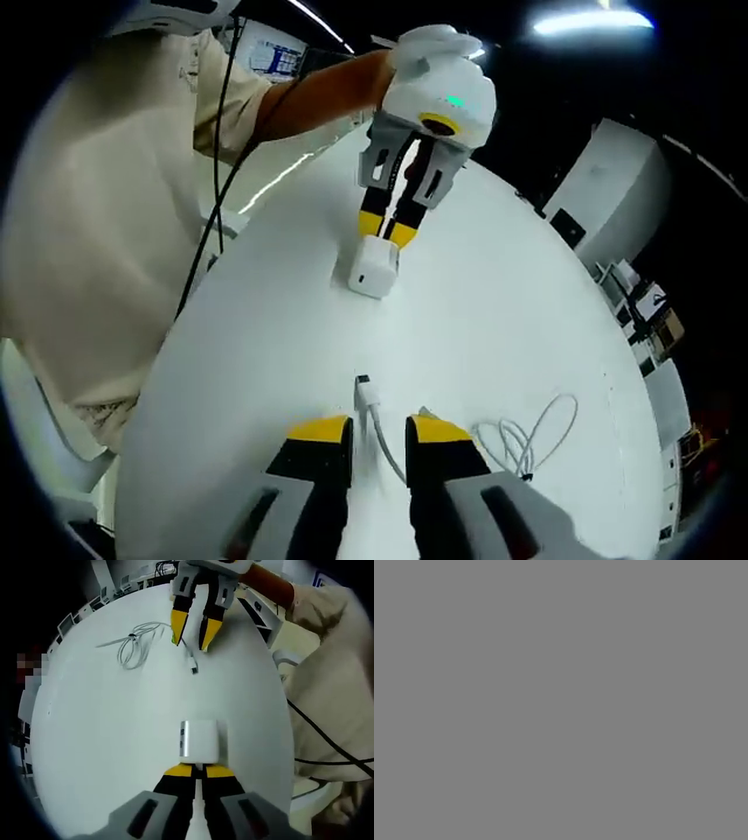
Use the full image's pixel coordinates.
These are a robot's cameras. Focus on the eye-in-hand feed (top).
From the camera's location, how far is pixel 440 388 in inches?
6.78

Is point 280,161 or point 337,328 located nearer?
point 337,328

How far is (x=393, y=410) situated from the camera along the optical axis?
14.8 centimetres

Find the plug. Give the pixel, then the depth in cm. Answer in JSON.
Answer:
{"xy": [363, 384], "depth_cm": 15.1}

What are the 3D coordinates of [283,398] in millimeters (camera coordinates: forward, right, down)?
(126, -54, 59)

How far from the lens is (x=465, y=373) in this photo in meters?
0.191

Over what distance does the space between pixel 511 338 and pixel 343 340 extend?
7.73 inches

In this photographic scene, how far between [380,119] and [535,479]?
33.2 centimetres

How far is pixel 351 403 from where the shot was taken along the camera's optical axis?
0.462 ft

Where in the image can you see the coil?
[532, 438]

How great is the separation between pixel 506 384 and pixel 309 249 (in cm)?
22.4

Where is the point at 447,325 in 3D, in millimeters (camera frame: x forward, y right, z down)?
(221, 65, 28)

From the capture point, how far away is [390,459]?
0.371 feet

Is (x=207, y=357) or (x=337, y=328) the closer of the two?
(x=207, y=357)

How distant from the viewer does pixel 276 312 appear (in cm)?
16.1

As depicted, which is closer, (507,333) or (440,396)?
(440,396)

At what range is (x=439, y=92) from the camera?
0.101 metres

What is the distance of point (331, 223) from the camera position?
256 mm

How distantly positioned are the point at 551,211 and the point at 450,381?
3.144 metres
